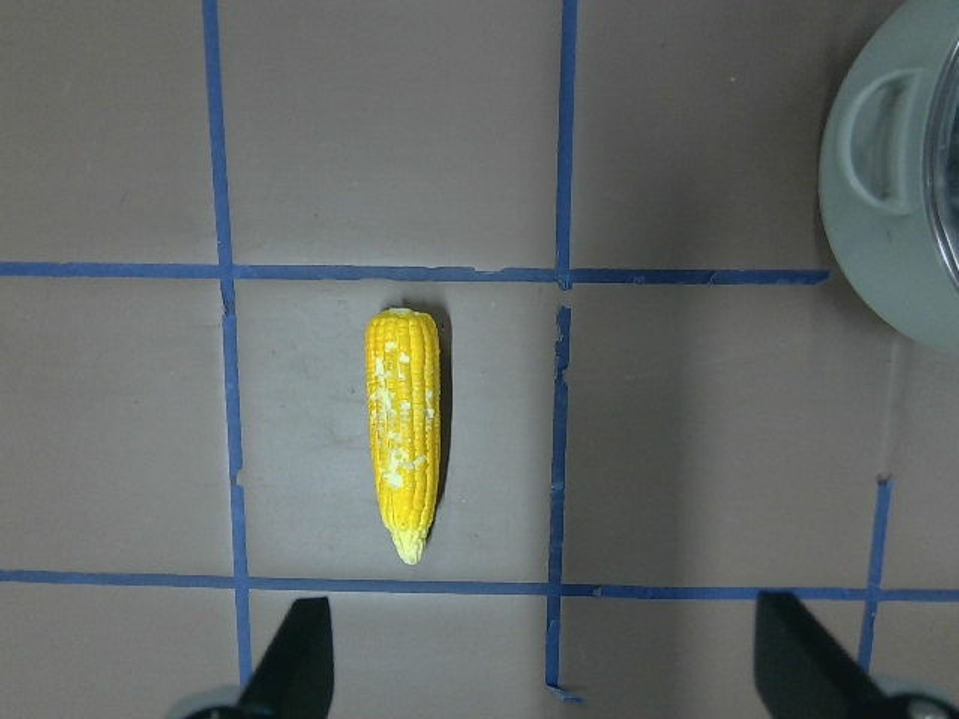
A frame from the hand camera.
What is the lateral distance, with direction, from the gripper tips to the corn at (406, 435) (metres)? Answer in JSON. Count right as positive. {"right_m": -0.065}
